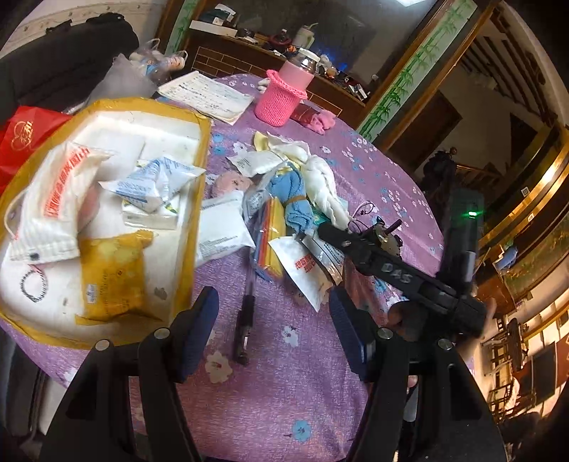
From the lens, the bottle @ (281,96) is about 37 cm away.
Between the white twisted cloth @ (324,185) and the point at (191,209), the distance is 16 cm.
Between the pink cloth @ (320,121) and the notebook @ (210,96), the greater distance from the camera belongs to the pink cloth.
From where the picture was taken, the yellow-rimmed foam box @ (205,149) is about 22 cm away.
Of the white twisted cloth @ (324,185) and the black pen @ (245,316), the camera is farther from the white twisted cloth.
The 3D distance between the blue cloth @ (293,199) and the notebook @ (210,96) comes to 32 cm.
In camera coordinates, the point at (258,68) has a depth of 94 cm.
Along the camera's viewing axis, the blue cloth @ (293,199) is 23 cm out.
